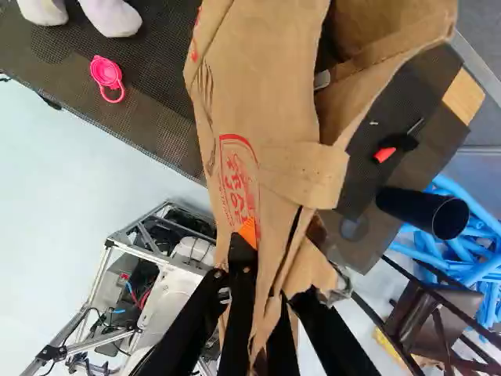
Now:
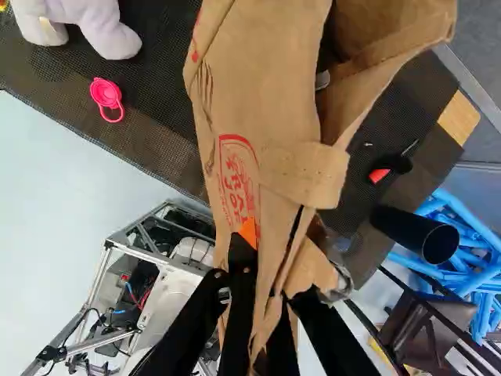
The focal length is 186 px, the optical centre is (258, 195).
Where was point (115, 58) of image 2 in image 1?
[115, 35]
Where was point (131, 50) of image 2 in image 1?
[132, 27]
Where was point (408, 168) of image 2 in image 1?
[414, 145]
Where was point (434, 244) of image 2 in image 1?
[445, 218]
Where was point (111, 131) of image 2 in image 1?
[112, 112]
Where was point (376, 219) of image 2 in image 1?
[382, 201]
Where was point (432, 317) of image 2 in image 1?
[439, 305]
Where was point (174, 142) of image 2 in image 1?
[176, 122]
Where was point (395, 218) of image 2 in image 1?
[402, 197]
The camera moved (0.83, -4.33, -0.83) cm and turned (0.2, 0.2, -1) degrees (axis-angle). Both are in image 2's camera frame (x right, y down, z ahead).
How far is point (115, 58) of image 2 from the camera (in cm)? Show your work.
In image 1: (115, 35)
Lens distortion: too large to triangulate
Estimated depth: about 34.6 cm
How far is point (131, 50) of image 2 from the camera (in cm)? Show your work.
In image 1: (132, 27)
Lens distortion: too large to triangulate
Estimated depth: about 35.4 cm
